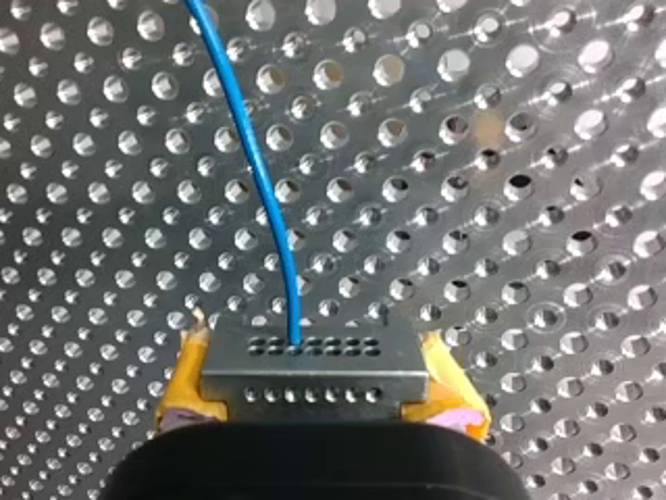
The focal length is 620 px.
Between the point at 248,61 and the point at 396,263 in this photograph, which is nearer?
the point at 248,61

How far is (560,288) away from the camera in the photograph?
0.731 ft

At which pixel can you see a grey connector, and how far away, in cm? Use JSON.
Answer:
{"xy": [315, 365], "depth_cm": 12.3}

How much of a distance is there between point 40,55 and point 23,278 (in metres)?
0.105

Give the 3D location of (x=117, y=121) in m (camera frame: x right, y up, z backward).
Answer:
(-0.081, 0.048, -0.233)

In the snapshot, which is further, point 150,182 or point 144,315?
point 144,315

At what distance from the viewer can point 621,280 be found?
0.709ft

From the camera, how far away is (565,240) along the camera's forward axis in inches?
8.44

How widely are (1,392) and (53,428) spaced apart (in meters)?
0.033

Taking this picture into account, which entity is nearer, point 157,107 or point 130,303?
point 157,107

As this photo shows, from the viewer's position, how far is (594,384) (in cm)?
23.7

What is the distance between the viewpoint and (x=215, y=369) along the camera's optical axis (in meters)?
0.121

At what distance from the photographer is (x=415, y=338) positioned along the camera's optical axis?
134mm

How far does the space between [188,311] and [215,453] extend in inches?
7.42

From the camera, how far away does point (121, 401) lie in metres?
0.304

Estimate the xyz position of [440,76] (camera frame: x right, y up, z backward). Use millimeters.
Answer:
(33, 54, -199)

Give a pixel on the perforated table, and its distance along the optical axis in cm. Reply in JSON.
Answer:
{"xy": [17, 207], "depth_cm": 26.3}

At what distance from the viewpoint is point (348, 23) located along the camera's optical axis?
19.9cm

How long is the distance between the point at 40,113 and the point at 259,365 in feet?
0.559
